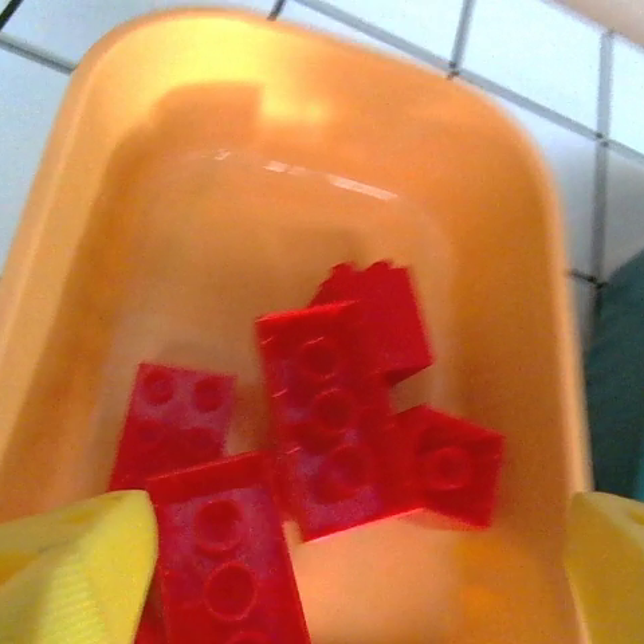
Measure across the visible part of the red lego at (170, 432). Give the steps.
Actual size ≈ 3.0 cm
Edge pixels: (125, 421), (221, 445)
Size in the image = sqrt((221 - 125)^2 + (445 - 421)^2) = 99 px
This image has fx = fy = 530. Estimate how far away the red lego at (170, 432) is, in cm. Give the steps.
Distance = focal length * actual size / size in the image = 530 * 3.0 / 99 = 16.1 cm
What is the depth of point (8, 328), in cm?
12.2
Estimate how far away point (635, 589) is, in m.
0.074
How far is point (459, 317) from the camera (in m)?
0.227
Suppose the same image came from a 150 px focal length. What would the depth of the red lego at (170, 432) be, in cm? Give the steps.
Distance = focal length * actual size / size in the image = 150 * 3.0 / 99 = 4.5 cm
